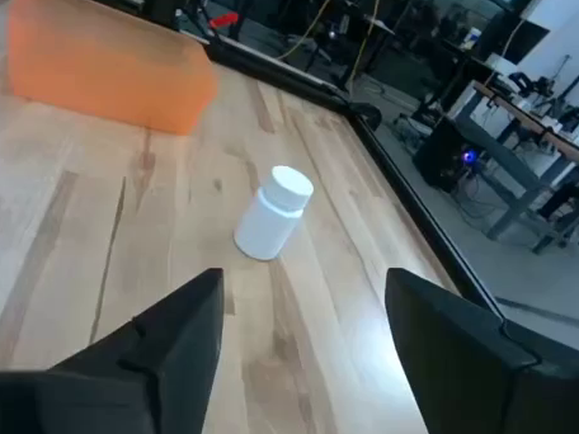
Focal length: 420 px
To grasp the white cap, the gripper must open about 3 centimetres.
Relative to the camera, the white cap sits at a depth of 30 centimetres.
